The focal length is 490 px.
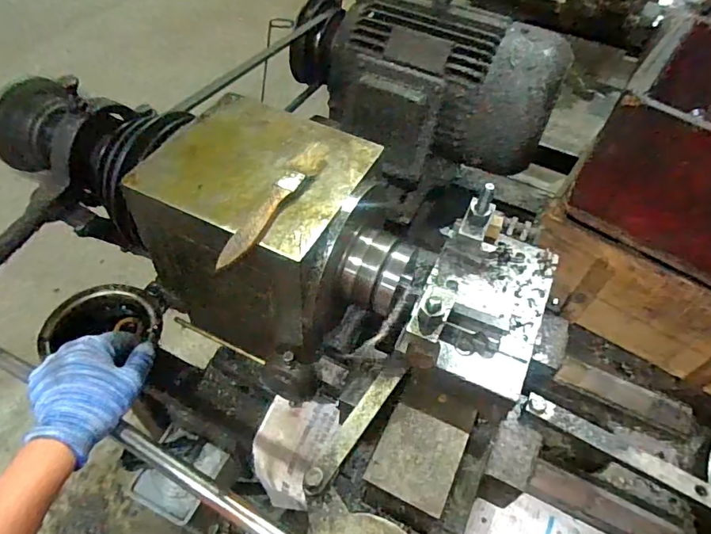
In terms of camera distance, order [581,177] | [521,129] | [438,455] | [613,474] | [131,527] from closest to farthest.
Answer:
[438,455]
[613,474]
[581,177]
[521,129]
[131,527]

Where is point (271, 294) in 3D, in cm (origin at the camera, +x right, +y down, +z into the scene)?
(-7.3, 2.4, 42.4)

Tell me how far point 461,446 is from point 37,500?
1.081ft

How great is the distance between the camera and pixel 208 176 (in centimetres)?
41.9

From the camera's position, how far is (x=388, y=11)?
0.638 metres

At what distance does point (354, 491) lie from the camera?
0.411 meters

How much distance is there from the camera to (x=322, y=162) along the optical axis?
0.426 meters

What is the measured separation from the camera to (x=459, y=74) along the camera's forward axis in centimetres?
61.4

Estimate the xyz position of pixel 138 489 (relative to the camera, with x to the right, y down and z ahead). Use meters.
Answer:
(-0.265, 0.271, 0.598)

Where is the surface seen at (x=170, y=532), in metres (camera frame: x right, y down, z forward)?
(-0.438, 0.627, 1.159)

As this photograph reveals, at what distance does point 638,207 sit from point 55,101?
2.028 feet

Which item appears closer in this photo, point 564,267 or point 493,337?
point 493,337

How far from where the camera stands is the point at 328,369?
1.639 feet

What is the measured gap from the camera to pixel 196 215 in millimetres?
381

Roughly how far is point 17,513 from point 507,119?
0.621 metres

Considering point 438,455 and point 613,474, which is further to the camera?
point 613,474

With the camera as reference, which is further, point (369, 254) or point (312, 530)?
point (369, 254)

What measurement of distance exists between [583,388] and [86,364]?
1.581ft

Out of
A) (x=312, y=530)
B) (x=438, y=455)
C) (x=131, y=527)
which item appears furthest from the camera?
(x=131, y=527)

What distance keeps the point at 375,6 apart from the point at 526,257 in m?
0.390

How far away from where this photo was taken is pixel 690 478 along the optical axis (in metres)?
0.422

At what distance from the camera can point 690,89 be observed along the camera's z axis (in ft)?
2.039

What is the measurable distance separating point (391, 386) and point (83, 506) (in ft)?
3.701
